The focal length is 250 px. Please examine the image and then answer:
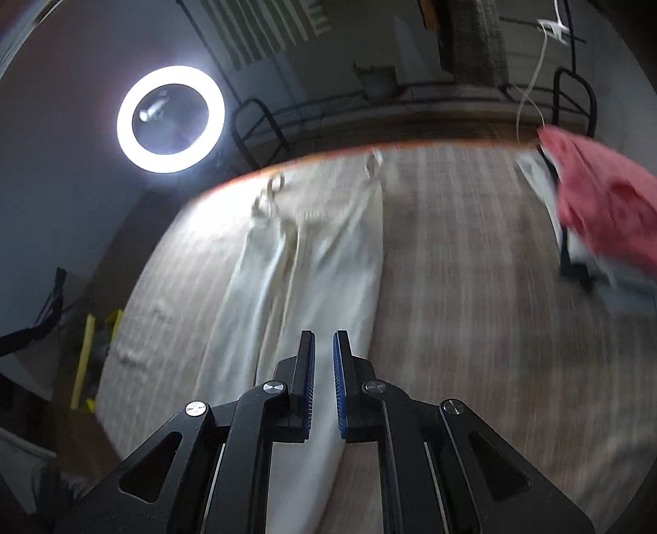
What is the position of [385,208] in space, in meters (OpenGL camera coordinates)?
(0.074, 0.077, -0.298)

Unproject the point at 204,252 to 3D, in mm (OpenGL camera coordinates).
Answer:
(-211, 34, -406)

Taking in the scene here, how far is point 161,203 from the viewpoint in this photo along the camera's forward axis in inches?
66.98

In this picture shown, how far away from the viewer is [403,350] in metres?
0.200

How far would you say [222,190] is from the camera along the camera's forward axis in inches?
21.22

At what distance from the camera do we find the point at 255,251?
326 millimetres

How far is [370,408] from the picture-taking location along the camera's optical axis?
7.1 centimetres

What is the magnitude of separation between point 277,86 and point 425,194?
1.284m

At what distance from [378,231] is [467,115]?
3.648 feet

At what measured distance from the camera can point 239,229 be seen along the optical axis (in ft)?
1.313

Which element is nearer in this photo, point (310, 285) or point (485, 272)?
point (485, 272)

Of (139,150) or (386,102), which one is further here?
(386,102)

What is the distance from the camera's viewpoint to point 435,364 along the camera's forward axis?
0.602 feet

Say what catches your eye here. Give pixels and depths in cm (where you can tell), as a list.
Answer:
- garment (312,255): 28.2 cm
- ring light (171,119)

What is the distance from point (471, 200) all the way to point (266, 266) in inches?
10.26

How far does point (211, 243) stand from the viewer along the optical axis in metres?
0.413

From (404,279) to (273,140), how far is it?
1.352 meters

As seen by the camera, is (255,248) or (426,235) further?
(255,248)
